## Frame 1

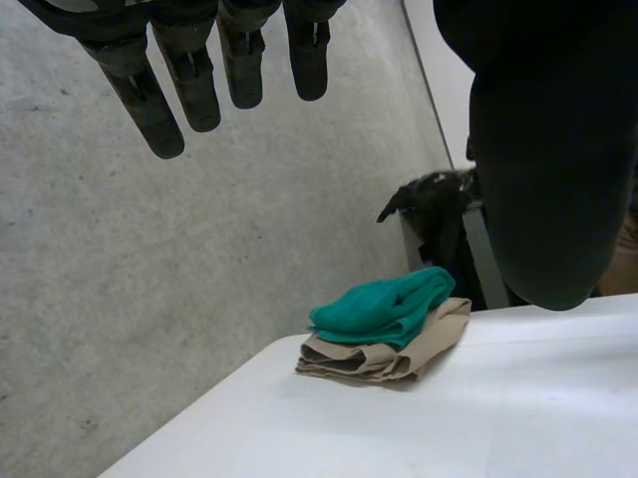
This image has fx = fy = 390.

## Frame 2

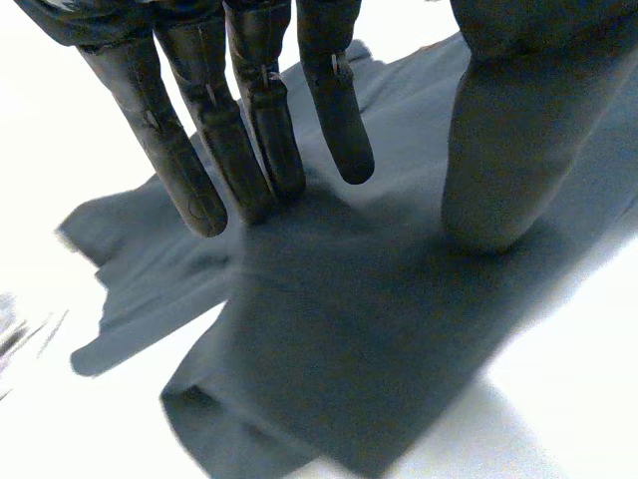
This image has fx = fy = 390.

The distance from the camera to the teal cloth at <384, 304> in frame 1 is 55 cm.
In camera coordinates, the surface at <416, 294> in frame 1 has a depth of 58 cm.
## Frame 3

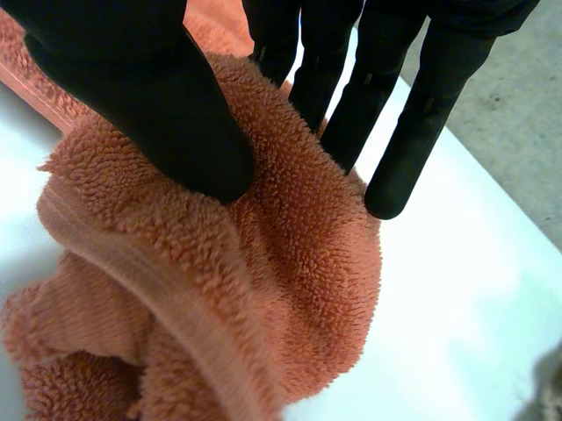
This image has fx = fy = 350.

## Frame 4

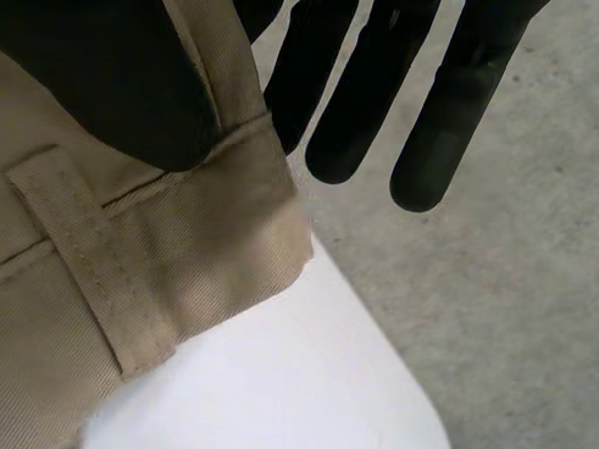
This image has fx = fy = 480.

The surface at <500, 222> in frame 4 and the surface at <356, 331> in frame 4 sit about 19 cm from each other.
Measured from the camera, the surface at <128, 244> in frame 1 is 70 cm away.
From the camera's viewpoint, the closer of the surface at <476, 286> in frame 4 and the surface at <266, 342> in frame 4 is the surface at <266, 342> in frame 4.
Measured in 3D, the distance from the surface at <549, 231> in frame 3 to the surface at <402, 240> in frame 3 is 41 cm.
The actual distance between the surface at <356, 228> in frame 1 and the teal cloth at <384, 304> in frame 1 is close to 85 cm.
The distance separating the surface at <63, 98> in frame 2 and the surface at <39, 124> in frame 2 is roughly 5 cm.
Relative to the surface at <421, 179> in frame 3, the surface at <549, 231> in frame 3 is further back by 16 cm.
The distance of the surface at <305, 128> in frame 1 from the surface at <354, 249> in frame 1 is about 43 cm.
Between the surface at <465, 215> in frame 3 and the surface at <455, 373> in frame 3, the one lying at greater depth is the surface at <465, 215> in frame 3.
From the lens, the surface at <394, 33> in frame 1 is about 225 cm away.
